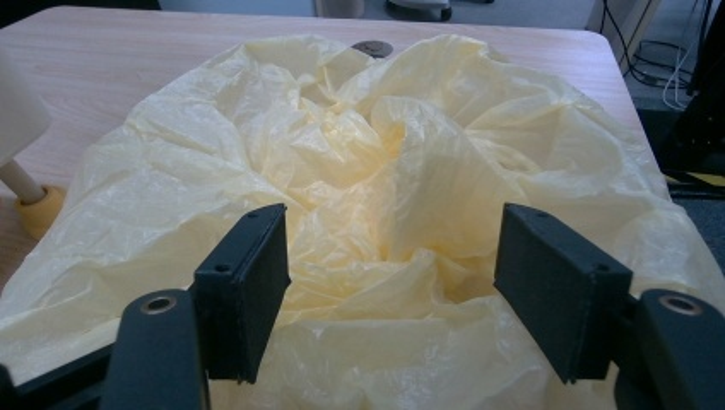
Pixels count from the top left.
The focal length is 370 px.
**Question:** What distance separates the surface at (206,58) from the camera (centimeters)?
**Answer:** 42.3

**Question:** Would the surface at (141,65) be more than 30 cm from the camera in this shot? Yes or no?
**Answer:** yes

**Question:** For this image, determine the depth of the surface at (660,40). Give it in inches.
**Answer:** 61.0

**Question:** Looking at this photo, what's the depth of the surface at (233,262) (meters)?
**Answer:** 0.073

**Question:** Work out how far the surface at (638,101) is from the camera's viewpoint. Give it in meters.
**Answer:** 1.280

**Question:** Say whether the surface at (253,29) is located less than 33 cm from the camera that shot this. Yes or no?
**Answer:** no

